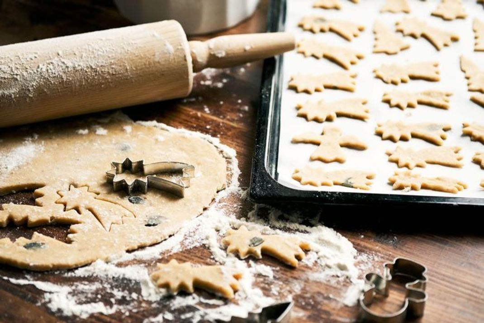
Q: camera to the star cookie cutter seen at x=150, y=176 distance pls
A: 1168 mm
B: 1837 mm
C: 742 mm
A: C
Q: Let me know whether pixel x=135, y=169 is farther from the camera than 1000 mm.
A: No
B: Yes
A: A
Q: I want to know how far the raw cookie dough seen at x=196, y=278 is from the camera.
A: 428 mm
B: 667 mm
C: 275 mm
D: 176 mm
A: B
